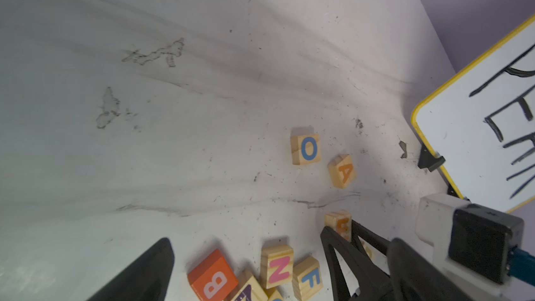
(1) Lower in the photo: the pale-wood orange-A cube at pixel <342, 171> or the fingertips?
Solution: the fingertips
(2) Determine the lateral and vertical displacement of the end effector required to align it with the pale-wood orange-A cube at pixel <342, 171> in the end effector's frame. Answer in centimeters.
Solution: 7.2 centimeters to the right / 7.2 centimeters down
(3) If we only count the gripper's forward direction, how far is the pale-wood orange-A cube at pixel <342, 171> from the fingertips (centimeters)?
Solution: 15.0 centimeters
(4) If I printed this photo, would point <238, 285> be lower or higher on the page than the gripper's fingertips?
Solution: lower
